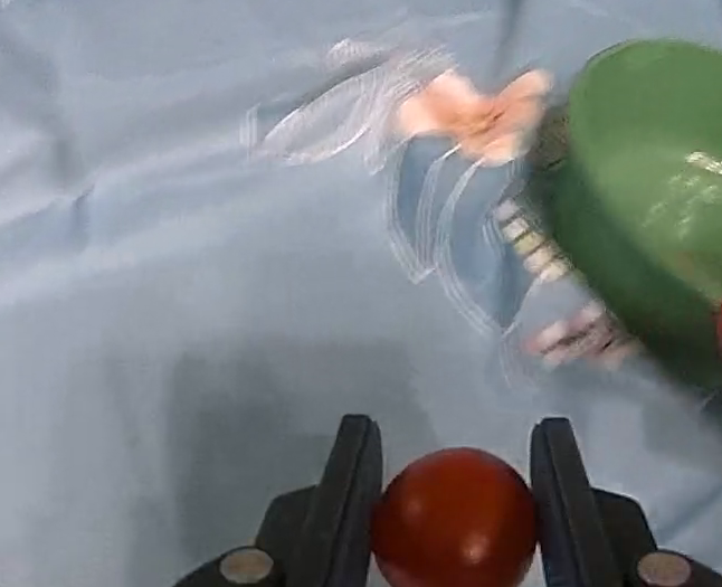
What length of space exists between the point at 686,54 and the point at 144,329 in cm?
31.4

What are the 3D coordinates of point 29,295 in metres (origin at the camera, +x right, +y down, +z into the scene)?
(-0.151, 0.002, 0.285)

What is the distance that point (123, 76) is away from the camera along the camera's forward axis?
37.9 centimetres

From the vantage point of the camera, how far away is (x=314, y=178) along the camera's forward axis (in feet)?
1.10

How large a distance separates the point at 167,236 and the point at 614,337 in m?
0.20

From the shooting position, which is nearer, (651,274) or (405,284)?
(651,274)

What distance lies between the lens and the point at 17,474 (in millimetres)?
239

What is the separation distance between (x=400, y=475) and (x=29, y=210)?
0.784 feet

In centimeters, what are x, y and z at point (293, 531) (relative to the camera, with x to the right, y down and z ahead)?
(-1.0, 3.3, 9.2)

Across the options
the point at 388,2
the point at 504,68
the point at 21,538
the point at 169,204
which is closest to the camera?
the point at 21,538

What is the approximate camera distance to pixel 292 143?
1.089 feet

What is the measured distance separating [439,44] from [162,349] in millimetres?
267

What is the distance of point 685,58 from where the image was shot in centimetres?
33.6

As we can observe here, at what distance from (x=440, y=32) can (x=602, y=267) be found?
241 mm

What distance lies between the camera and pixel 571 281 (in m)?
0.28

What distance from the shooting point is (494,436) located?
0.27m

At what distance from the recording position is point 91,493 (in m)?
0.24

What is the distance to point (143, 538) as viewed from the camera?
23.2cm

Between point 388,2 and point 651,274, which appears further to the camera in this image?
point 388,2

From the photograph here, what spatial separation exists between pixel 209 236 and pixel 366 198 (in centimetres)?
7.9

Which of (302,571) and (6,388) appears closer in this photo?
(302,571)

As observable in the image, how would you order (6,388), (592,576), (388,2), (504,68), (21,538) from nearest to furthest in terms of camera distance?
(592,576) < (21,538) < (6,388) < (504,68) < (388,2)

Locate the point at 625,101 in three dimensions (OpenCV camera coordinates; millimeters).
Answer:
(141, -104, 341)
